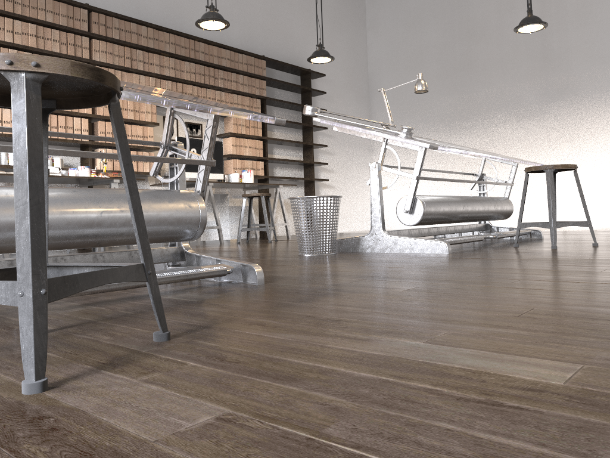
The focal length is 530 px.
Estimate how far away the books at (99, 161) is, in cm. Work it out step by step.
Edges: (100, 148), (100, 170)
True span ≈ 22.2 cm
Span in the image = 170 - 148 = 22 px
Depth = focal length * true span / span in the image = 530 * 22.2 / 22 = 534.8 cm
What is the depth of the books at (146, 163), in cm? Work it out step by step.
Edges: (146, 151), (146, 172)
True span ≈ 22.2 cm
Span in the image = 172 - 151 = 21 px
Depth = focal length * true span / span in the image = 530 * 22.2 / 21 = 560.3 cm
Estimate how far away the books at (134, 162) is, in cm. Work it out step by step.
Edges: (134, 150), (134, 171)
True span ≈ 22.2 cm
Span in the image = 171 - 150 = 21 px
Depth = focal length * true span / span in the image = 530 * 22.2 / 21 = 560.3 cm
